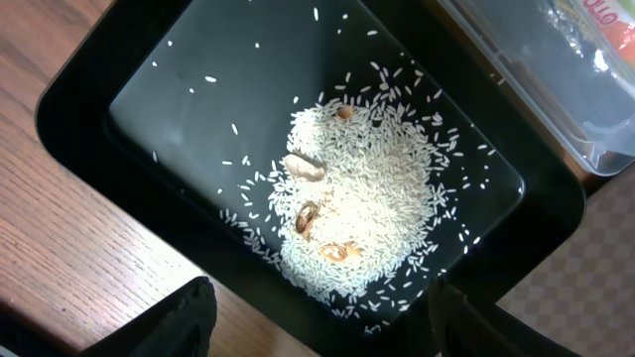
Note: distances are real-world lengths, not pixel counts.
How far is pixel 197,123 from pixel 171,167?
It comes to 3.4 centimeters.
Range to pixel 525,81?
It's 20.3 centimeters away.
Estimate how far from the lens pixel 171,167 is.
I'd say 20.8 centimeters.
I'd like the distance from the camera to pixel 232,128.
That's 20.4 centimeters.
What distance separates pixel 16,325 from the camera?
It's 23.1 centimeters away.
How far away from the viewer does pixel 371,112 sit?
Around 20.7 centimeters.
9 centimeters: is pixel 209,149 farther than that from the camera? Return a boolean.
True
